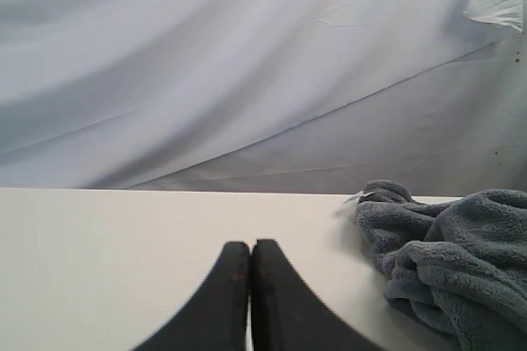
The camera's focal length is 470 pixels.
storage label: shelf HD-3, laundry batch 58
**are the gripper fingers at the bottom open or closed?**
closed, or nearly so

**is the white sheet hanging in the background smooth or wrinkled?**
wrinkled, with soft folds

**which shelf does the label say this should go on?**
shelf HD-3

**What's the approach-axis offset to the towel seen at column 467, row 275 from the fingertips? Answer in cm. Reply in plain English.**
About 10.1cm, forward only.

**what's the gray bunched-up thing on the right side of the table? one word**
towel

